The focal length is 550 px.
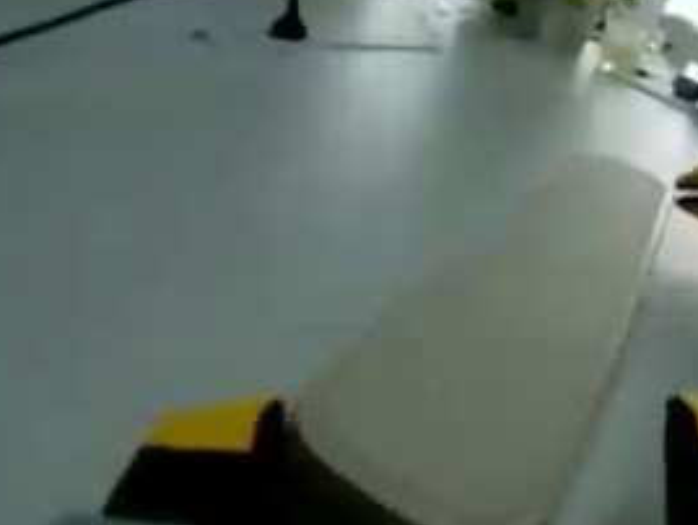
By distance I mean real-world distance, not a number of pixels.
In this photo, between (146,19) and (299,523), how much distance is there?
0.492 metres

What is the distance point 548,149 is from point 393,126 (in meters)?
0.116

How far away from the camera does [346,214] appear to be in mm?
233

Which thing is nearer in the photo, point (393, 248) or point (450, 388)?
point (450, 388)

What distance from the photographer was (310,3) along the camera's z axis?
709 mm

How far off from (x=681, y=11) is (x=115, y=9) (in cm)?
248.6

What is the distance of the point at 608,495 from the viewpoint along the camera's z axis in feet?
0.408

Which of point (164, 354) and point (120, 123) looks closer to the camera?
point (164, 354)

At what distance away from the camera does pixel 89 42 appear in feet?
1.227

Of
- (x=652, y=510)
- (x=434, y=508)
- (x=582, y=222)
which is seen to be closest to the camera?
(x=434, y=508)

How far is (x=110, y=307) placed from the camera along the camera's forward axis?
156mm

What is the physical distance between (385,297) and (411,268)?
0.023 m

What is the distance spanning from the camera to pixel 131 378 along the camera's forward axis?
13.7cm

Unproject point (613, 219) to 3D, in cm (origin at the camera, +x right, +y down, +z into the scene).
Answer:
(11.7, -1.7, 22.1)

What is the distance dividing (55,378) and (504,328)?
5.01 inches

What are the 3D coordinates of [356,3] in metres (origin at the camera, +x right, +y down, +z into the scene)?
(0.000, -0.408, 0.803)

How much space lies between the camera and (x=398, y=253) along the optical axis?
21.4 cm

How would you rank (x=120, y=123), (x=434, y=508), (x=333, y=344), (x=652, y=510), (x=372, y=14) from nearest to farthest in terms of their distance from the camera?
(x=434, y=508)
(x=652, y=510)
(x=333, y=344)
(x=120, y=123)
(x=372, y=14)

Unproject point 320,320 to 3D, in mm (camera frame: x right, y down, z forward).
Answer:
(-9, 18, 172)

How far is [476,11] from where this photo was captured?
107.5cm

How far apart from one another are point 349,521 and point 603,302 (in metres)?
0.110

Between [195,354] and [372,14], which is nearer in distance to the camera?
[195,354]

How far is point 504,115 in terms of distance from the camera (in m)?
0.417
